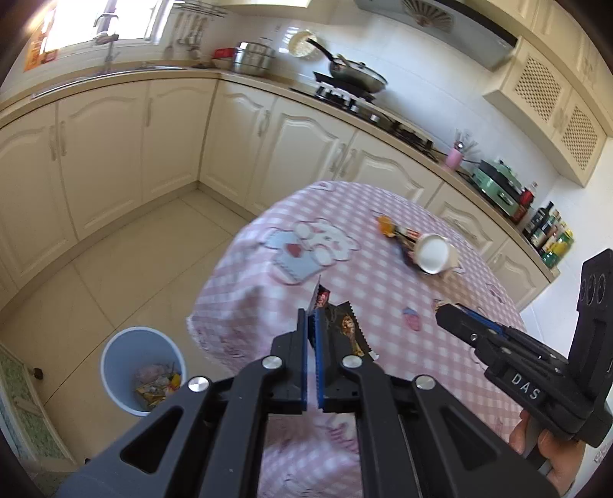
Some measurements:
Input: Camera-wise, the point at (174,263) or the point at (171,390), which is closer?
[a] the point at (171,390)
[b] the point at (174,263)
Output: a
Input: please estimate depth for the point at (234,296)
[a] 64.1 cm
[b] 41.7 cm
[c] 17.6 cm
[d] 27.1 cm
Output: d
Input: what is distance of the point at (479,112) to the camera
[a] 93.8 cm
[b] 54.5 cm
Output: a
